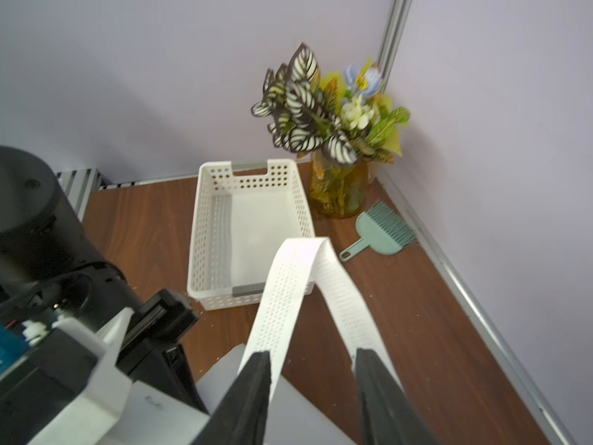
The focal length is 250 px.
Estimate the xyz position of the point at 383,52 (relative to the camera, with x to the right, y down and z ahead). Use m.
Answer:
(0.197, -0.357, 0.559)

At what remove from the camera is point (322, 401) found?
1.241ft

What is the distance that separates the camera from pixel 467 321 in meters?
0.474

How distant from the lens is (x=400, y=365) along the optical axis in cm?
41.7

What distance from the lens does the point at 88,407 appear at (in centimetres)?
10.6

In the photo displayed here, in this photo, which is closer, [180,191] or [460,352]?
[460,352]

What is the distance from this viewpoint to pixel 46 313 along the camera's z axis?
17.6cm

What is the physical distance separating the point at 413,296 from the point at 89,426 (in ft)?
1.679

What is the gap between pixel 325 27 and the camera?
1.703ft

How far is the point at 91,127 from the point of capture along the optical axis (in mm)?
555

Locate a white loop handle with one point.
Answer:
(282,300)

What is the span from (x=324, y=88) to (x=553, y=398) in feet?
1.935

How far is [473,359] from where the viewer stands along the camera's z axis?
0.432 m

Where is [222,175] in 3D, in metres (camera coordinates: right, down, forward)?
(-0.171, -0.102, 0.590)

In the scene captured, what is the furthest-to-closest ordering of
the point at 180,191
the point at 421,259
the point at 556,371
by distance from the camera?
the point at 180,191, the point at 421,259, the point at 556,371

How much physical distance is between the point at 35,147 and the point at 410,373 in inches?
34.09

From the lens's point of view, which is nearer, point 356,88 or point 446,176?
point 356,88

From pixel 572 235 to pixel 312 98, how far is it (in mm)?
397
